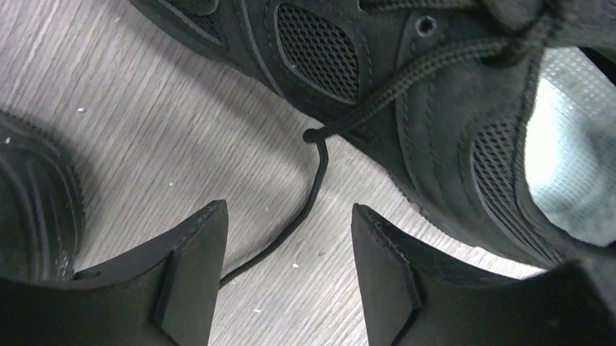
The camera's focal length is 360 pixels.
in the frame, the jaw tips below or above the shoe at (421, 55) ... below
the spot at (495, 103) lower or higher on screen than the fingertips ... higher
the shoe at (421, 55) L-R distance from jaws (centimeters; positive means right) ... +3.2
